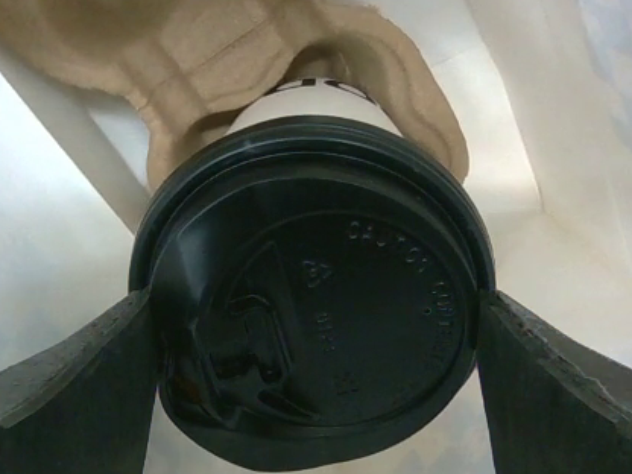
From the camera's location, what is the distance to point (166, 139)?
209 millimetres

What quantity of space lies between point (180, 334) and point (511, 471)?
0.240 ft

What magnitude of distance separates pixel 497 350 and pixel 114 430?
0.239 feet

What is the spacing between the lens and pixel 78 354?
103mm

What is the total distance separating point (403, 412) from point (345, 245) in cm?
4.6

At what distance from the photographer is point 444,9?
0.947ft

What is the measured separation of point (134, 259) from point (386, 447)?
76 millimetres

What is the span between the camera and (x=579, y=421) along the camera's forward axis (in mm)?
88

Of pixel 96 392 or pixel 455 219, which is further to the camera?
pixel 455 219

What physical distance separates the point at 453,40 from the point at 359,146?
0.180 m

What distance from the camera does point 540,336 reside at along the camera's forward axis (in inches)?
4.37

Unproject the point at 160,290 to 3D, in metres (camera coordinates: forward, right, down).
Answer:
(0.140, -0.033, 0.011)

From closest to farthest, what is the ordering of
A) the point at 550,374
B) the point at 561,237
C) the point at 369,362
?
the point at 550,374 < the point at 369,362 < the point at 561,237

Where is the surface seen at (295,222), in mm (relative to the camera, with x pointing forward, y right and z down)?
(137, -4, -3)

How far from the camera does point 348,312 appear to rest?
146mm

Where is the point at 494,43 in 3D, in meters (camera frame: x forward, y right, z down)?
(0.289, 0.079, -0.086)

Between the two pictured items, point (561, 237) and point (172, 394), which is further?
point (561, 237)

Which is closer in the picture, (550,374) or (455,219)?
(550,374)

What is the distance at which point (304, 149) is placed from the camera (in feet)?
0.450

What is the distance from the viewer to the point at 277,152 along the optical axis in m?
0.137

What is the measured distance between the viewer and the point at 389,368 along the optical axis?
15.1 cm

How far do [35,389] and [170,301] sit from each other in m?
0.052

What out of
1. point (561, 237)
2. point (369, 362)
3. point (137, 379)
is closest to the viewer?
point (137, 379)
